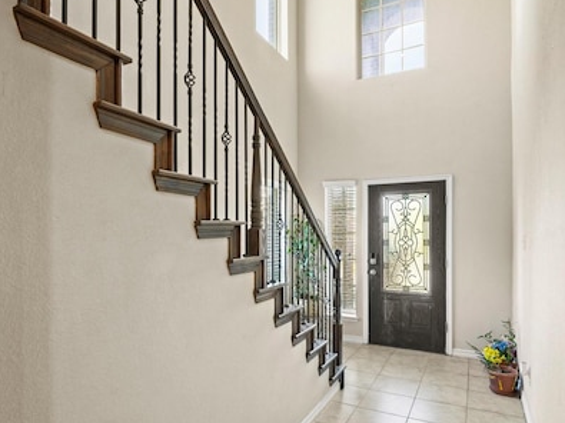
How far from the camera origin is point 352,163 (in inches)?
199

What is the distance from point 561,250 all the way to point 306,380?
179 centimetres

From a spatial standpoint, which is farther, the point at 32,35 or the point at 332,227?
the point at 332,227

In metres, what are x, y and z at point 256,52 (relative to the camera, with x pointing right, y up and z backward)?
(-0.30, 1.79, -4.54)

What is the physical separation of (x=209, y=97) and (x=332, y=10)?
8.73 feet

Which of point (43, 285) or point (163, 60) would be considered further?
point (163, 60)

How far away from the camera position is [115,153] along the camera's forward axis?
53.6 inches

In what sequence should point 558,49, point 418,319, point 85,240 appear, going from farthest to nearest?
1. point 418,319
2. point 558,49
3. point 85,240

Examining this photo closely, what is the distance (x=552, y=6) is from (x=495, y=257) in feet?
9.87

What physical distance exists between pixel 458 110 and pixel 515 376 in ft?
9.04

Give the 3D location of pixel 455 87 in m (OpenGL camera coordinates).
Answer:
(1.93, 1.38, -4.61)

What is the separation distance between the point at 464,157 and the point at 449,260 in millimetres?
1151

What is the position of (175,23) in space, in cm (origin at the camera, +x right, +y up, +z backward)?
(-44, 76, -163)

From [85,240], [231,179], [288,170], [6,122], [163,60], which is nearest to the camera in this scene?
[6,122]

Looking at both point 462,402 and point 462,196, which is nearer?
point 462,402

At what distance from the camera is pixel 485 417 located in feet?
10.0

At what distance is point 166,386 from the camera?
1.56 m

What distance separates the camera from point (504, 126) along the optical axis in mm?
4397

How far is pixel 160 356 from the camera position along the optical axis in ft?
5.01

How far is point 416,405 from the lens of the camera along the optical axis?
324 centimetres

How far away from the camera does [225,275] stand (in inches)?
74.8

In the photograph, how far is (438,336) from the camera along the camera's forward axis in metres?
4.60

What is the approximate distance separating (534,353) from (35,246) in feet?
9.30
